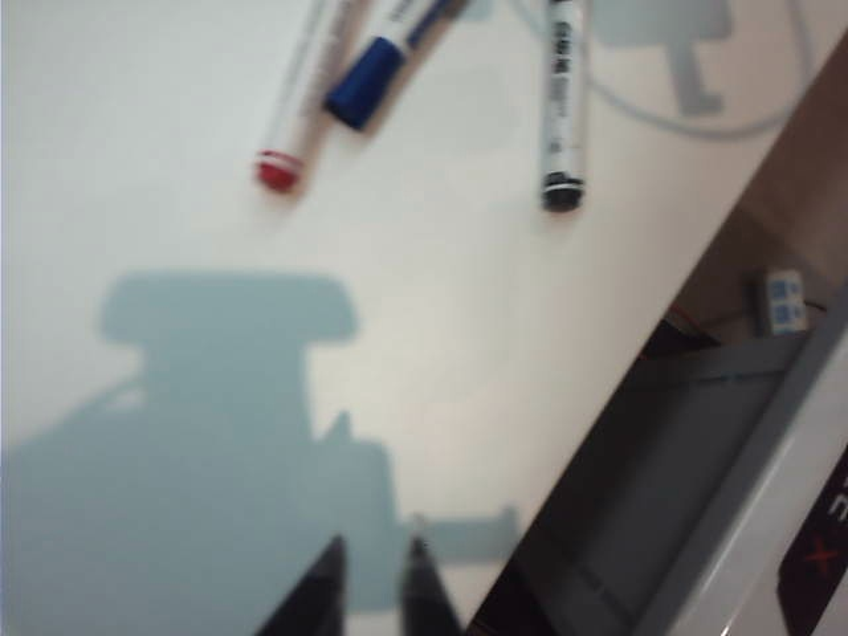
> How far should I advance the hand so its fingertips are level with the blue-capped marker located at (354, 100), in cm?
16.7 centimetres forward.
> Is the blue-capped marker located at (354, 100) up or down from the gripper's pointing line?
It's up in the gripper's frame.
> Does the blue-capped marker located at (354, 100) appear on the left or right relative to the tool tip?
I'd say left.
